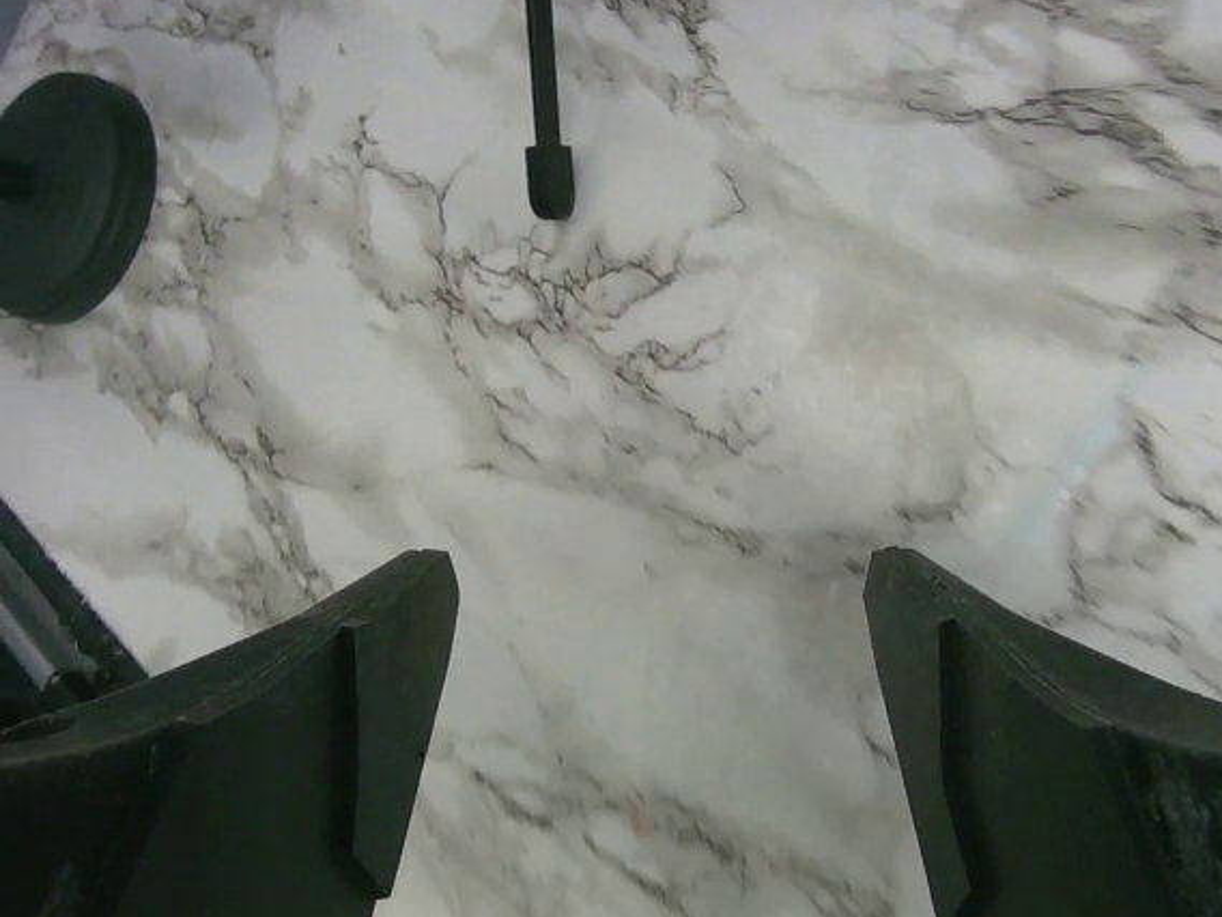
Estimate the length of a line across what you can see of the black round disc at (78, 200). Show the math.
Actual size ≈ 10.4 cm
Edges: (78, 74), (78, 317)
Apparent size = 317 − 74 = 243 px
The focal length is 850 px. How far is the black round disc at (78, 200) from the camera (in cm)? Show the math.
Distance = focal length × actual size / apparent size = 850 × 10.4 / 243 = 36.4 cm
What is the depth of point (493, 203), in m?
0.276
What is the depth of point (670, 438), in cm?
24.0
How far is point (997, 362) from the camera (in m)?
0.207
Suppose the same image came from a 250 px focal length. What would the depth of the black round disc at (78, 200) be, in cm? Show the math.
Distance = focal length × actual size / apparent size = 250 × 10.4 / 243 = 10.7 cm
